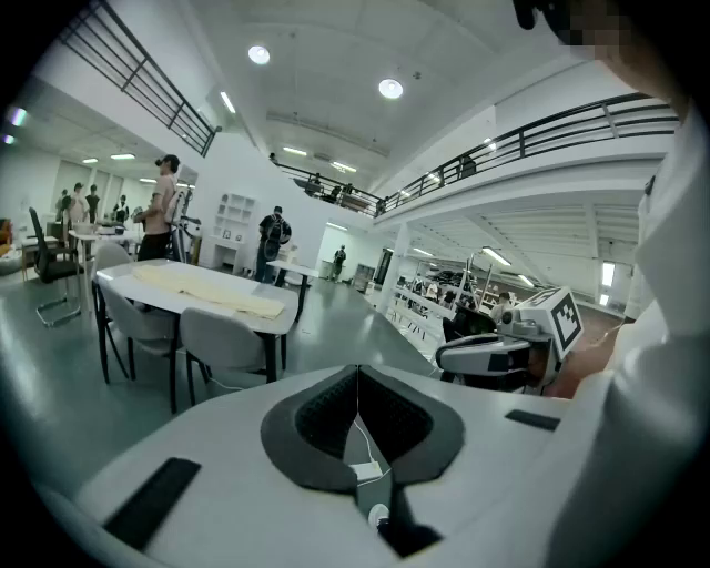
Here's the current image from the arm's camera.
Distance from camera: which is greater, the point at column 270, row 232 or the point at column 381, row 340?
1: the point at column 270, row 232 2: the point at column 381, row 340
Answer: 1
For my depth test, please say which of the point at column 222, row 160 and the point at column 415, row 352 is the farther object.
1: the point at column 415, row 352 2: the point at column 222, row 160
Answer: 2
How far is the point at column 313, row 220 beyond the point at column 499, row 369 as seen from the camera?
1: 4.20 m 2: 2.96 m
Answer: 1
